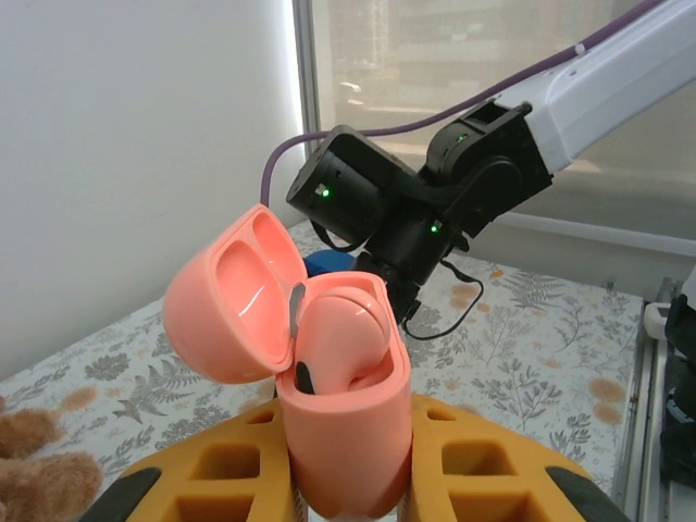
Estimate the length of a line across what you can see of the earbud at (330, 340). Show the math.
Actual span ≈ 1.4 cm
Endpoints: (296, 340), (388, 340)
Span in the image = 388 - 296 = 92 px
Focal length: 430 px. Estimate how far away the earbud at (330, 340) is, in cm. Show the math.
Depth = focal length · actual span / span in the image = 430 · 1.4 / 92 = 6.5 cm
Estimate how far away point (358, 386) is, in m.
0.066
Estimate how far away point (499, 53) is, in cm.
76.3
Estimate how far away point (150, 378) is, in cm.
57.4
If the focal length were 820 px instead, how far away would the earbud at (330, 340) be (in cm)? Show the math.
Depth = focal length · actual span / span in the image = 820 · 1.4 / 92 = 12.5 cm
